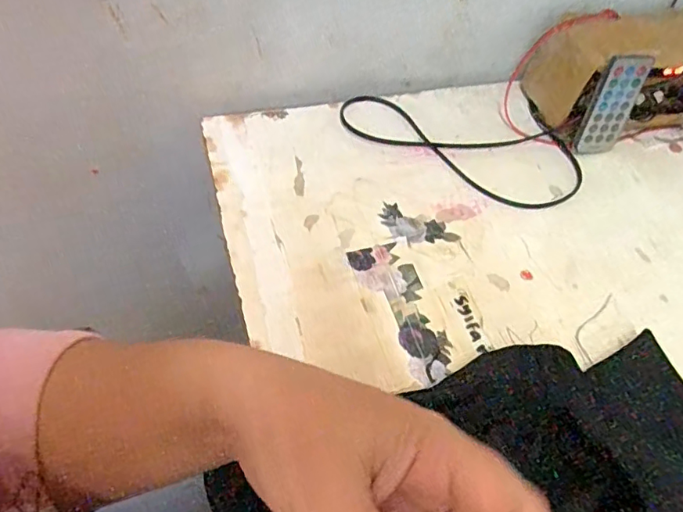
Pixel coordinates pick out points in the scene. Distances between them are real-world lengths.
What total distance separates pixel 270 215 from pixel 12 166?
253 millimetres

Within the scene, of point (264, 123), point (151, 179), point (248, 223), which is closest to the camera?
point (248, 223)

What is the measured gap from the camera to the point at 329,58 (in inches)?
19.35

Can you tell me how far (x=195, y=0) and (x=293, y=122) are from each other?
12.2 centimetres

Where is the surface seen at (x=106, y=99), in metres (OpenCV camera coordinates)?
(-0.202, -0.134, 0.466)

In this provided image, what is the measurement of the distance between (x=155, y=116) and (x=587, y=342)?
40.2 cm

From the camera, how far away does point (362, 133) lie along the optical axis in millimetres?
470

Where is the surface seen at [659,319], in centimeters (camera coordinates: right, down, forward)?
(22.7, 4.5, 39.6)

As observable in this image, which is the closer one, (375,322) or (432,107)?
(375,322)

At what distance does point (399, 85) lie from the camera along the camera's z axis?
0.522 m

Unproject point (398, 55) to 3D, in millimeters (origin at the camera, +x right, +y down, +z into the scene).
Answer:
(52, -183, 501)

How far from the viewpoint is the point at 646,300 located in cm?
40.5

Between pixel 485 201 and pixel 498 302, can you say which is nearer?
pixel 498 302

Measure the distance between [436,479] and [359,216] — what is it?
26.5 cm

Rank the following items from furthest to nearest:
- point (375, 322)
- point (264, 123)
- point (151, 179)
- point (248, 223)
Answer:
point (151, 179)
point (264, 123)
point (248, 223)
point (375, 322)

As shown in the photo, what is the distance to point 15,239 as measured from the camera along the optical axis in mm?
534

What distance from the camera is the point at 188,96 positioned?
0.485 m

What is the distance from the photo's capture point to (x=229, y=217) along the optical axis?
0.414 m

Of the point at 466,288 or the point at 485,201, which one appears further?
the point at 485,201

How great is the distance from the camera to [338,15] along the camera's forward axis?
1.515 feet

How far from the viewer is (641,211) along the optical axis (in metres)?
0.457

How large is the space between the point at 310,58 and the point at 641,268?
0.325m

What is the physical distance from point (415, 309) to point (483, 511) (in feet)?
0.684
